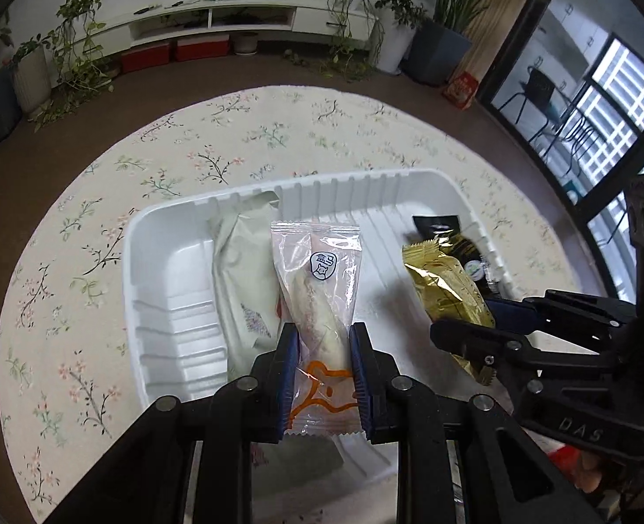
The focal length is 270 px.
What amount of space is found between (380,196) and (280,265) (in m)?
0.144

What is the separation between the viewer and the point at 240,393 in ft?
0.234

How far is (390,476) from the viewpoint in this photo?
141 mm

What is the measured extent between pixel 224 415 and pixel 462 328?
0.390ft

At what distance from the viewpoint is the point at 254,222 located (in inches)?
6.73

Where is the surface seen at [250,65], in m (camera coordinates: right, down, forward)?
(-0.442, -1.210, 1.303)

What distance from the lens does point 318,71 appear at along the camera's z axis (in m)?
1.390

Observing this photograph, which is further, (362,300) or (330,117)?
(330,117)

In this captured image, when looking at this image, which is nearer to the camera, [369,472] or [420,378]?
[369,472]

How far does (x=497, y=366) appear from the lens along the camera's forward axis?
0.320 ft

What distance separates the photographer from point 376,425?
0.064 meters

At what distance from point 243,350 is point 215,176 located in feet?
0.569

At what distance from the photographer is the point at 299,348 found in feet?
0.377

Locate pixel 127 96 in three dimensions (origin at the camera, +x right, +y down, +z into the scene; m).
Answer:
(-1.086, -0.923, 1.000)

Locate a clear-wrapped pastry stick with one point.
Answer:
(321,285)

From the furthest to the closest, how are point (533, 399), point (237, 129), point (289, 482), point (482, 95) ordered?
point (482, 95), point (237, 129), point (289, 482), point (533, 399)

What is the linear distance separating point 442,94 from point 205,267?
2.318 metres

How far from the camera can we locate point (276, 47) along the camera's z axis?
145.5cm

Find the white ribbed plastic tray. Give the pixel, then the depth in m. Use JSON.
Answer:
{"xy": [130, 263], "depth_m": 0.147}
